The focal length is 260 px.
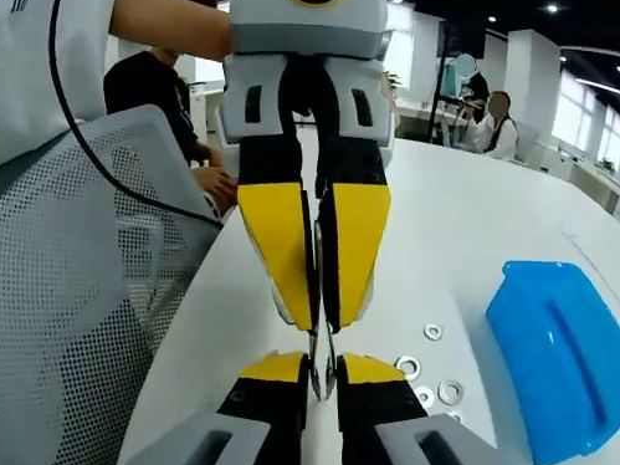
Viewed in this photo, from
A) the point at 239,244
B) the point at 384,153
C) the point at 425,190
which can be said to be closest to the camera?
the point at 384,153

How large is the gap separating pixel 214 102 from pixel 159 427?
4247 mm

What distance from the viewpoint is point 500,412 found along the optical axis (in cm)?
11.0

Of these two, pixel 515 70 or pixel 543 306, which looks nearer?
pixel 543 306

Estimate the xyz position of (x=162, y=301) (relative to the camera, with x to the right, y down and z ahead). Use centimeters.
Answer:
(-14.1, 6.4, 21.5)

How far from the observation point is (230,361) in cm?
15.1

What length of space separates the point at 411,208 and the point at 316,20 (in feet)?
0.958

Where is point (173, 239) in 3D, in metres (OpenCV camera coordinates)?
(-0.140, 0.007, 0.243)

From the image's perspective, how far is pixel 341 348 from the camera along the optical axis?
0.165 metres

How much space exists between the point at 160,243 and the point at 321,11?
0.232 meters

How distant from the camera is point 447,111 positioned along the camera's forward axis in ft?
6.330

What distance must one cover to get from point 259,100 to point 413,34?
465.9 cm

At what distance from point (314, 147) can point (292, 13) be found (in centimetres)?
48.8

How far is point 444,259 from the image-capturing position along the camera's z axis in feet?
0.819

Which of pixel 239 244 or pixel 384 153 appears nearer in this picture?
pixel 384 153

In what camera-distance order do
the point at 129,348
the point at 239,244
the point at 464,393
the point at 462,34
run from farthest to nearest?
the point at 462,34 > the point at 239,244 > the point at 129,348 > the point at 464,393

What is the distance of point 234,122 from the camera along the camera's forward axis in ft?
0.301

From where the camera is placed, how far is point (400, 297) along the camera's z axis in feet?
0.675

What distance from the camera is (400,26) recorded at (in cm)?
310.0

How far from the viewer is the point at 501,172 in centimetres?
56.9

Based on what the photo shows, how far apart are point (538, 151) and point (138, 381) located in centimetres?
422.3

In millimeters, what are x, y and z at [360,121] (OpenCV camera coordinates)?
(20, -46, 99)

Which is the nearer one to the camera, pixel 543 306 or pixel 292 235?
pixel 292 235
